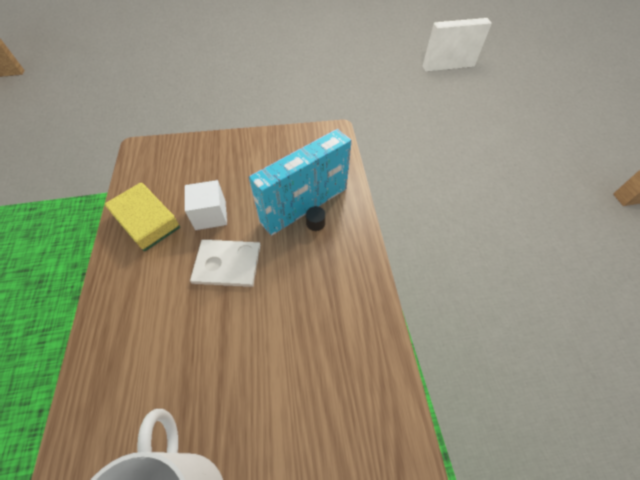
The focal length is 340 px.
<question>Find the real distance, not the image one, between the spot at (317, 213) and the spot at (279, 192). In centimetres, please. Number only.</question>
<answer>8</answer>
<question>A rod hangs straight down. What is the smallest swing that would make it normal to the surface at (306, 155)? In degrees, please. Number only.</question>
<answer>0</answer>
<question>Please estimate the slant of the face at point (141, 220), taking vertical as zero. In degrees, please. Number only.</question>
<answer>90</answer>
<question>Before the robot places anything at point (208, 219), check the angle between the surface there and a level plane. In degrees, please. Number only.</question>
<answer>90</answer>
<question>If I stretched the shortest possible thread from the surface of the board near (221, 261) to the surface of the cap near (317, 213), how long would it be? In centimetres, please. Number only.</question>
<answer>7</answer>
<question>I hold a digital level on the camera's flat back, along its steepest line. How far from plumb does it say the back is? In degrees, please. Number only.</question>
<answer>57</answer>
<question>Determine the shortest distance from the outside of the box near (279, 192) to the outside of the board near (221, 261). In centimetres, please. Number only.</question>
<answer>2</answer>
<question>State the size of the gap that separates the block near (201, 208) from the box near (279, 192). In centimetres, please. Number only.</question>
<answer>5</answer>
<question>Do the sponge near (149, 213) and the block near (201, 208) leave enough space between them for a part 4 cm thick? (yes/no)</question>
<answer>No.</answer>
